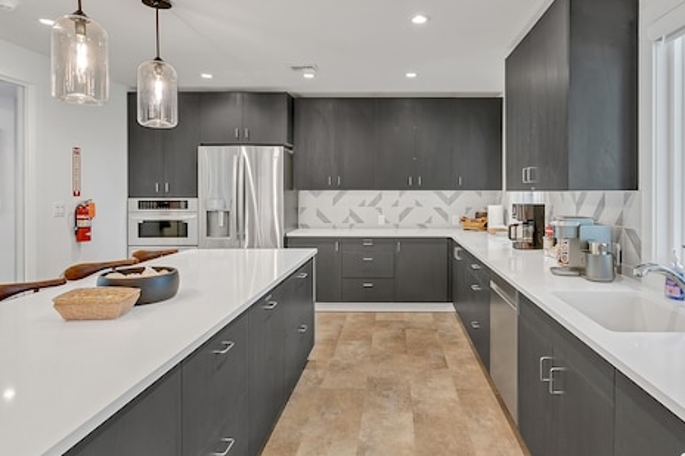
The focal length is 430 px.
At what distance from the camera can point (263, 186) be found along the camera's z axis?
16.5 ft

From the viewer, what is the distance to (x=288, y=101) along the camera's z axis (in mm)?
5122

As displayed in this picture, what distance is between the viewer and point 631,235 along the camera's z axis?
86.7 inches

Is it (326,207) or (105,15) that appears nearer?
(105,15)

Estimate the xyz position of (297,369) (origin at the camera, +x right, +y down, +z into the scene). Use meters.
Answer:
(-0.29, 0.97, 3.13)

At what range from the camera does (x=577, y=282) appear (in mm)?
2152

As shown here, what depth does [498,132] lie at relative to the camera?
16.5 feet

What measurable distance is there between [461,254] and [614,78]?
94.1 inches

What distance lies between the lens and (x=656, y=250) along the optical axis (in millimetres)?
1997

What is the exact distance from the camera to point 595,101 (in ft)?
6.80

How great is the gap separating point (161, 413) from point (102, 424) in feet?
0.84

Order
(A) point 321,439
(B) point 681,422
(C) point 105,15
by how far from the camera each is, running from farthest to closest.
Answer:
(C) point 105,15 > (A) point 321,439 > (B) point 681,422

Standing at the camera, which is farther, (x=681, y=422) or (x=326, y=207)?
(x=326, y=207)

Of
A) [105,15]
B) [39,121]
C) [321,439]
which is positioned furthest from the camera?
[39,121]

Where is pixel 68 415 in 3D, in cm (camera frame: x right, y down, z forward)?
(-54, 37, 97)

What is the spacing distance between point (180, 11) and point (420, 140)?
10.2ft

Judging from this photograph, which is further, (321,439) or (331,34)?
(331,34)

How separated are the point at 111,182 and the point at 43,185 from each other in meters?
0.92

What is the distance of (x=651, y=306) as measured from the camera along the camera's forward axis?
1.78m

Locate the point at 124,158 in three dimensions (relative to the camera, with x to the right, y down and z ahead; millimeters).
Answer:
(-2513, -835, 5296)

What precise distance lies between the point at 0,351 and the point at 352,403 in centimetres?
198

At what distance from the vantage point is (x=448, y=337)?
409 cm

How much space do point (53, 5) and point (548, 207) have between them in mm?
3868
